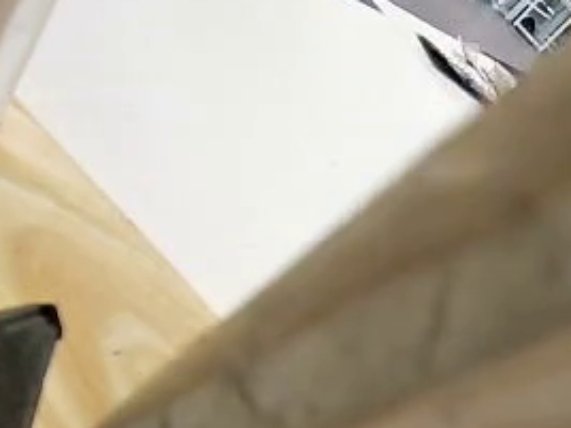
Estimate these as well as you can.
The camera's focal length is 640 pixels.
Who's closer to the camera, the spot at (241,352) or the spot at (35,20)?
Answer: The spot at (241,352)
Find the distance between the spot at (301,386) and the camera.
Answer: 5.8cm
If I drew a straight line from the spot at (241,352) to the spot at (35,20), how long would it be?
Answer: 16.6cm
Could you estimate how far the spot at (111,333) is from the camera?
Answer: 18.1cm
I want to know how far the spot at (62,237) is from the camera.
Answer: 19.4cm
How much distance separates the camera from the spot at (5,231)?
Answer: 18.3cm
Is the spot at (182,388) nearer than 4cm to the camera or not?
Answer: No
